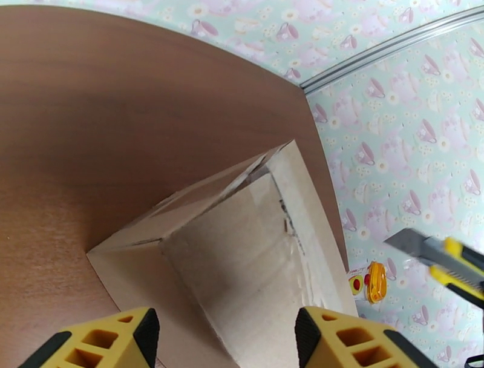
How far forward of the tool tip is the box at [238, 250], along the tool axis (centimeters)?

3.1 centimeters

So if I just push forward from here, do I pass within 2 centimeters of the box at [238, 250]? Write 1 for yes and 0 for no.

1

